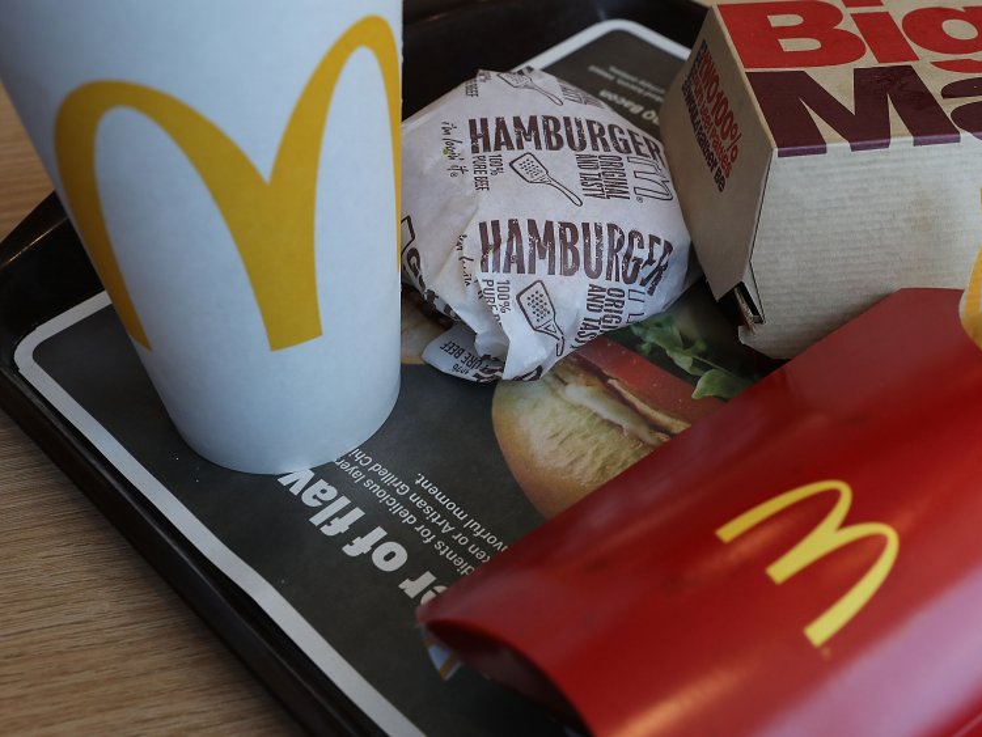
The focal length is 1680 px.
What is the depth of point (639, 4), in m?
0.71
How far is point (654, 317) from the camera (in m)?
0.58
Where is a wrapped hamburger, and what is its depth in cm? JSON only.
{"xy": [536, 223], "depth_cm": 54.5}
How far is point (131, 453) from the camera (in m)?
0.53
